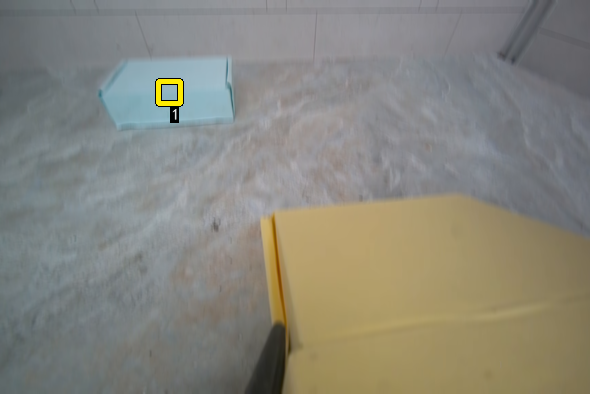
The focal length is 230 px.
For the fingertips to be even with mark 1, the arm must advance 24.8 centimeters.
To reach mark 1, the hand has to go left.
